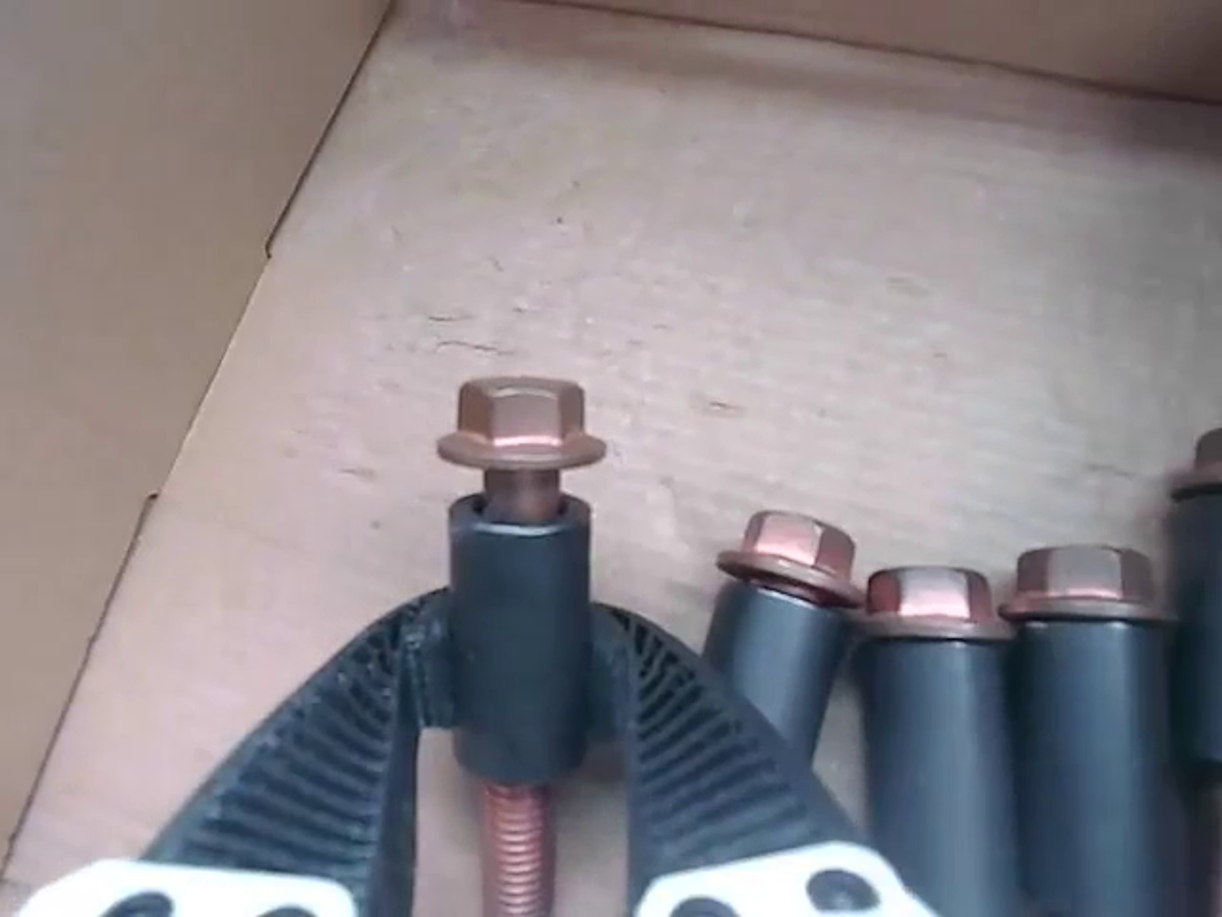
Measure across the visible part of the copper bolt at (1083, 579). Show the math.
Real size ≈ 1.0 cm
Opposite edges: (1083, 615), (1084, 544)
Size in the image = √((1084 - 1083)² + (615 - 544)²) = 71 px
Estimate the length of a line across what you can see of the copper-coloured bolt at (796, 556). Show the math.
Real size ≈ 1.2 cm
Opposite edges: (786, 591), (809, 518)
Size in the image = √((809 - 786)² + (591 - 518)²) = 77 px
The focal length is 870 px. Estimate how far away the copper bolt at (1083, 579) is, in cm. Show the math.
Distance = focal length · real size / size in the image = 870 · 1.0 / 71 = 12.3 cm
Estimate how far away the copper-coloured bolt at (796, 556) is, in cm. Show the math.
Distance = focal length · real size / size in the image = 870 · 1.2 / 77 = 13.6 cm
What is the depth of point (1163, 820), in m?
0.11
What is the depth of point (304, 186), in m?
0.19
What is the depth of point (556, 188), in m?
0.18
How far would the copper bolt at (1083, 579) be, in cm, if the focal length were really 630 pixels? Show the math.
Distance = focal length · real size / size in the image = 630 · 1.0 / 71 = 8.9 cm
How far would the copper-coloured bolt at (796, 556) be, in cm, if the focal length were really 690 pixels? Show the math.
Distance = focal length · real size / size in the image = 690 · 1.2 / 77 = 10.8 cm
